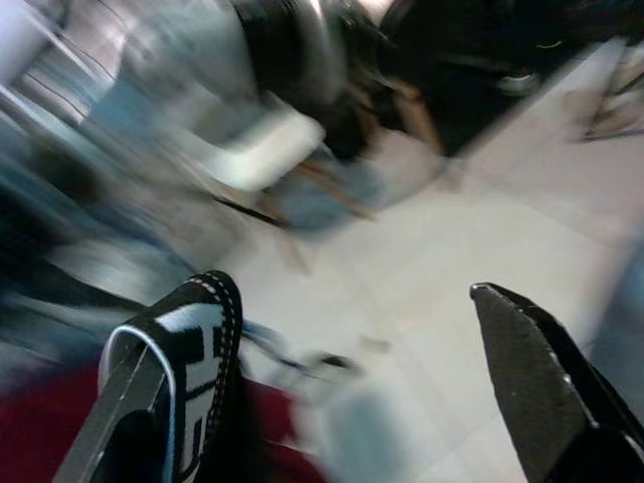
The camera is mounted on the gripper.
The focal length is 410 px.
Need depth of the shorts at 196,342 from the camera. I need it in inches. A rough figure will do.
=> approximately 3 inches
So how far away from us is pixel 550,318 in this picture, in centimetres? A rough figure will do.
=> approximately 8 centimetres
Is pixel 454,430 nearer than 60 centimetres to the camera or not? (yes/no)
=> no
